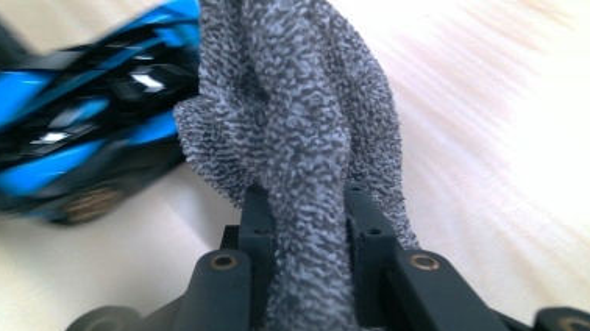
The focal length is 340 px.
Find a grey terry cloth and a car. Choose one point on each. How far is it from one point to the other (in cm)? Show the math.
Grey terry cloth: pixel (291, 125), depth ≈ 8.2 cm
Car: pixel (60, 139), depth ≈ 12.1 cm
Offset across the image ≈ 8.1 cm
Depth offset = 12.1 - 8.2 = 3.9 cm
Total distance = √(offset across the image² + depth offset²) = √(8.1² + 3.9²) = 9.0 cm
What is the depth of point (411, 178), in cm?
15.0
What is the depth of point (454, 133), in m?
0.162
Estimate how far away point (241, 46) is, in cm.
9.0
